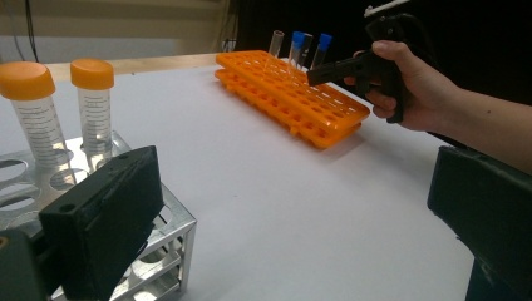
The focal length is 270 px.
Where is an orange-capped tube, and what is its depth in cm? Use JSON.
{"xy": [26, 83], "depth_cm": 12.6}
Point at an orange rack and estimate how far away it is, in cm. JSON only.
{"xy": [320, 114], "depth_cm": 36.7}
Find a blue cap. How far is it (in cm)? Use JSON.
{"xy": [325, 38], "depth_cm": 38.3}
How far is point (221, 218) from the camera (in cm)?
25.0
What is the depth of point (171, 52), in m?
1.748
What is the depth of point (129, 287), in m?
0.143
